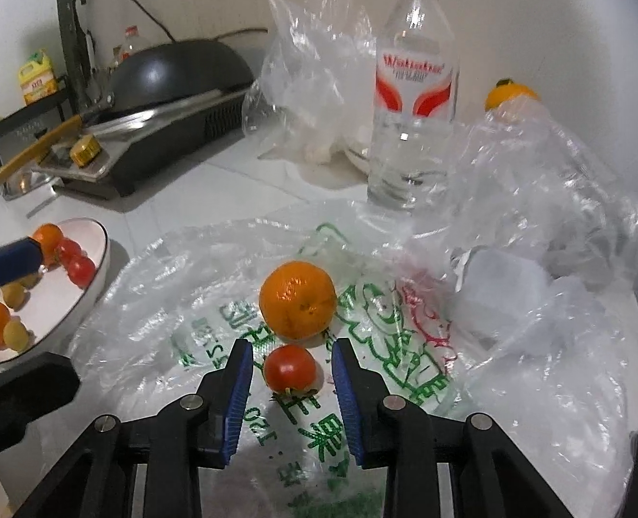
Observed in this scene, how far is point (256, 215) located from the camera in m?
0.279

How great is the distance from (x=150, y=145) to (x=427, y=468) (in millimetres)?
386

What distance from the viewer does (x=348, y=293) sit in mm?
192

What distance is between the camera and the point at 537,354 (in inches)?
4.88

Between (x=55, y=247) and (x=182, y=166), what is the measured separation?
0.224 meters

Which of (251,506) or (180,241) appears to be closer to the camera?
(251,506)

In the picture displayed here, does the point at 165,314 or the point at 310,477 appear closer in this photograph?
the point at 310,477

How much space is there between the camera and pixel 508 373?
12.3cm

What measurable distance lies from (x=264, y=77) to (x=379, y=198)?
183 millimetres

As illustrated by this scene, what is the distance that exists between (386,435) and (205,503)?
0.105 metres

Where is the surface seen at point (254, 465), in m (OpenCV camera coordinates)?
(-0.029, 0.102, 0.118)

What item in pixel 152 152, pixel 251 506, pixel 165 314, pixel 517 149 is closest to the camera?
pixel 251 506

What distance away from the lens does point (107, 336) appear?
0.142 m

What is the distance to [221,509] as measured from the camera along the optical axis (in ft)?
0.319

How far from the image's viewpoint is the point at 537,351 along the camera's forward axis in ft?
0.404

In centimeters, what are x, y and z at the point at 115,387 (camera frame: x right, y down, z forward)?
(-12.1, 7.8, 13.5)

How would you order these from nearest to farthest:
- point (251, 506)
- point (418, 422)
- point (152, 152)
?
point (418, 422) → point (251, 506) → point (152, 152)

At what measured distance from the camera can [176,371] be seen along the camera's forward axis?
154mm

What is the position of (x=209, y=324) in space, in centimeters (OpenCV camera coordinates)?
(-7.1, 4.3, 18.0)

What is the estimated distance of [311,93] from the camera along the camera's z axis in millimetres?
235

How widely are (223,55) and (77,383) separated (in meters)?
0.521

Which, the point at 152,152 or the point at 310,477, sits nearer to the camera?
the point at 310,477

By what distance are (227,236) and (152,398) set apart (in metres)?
0.114
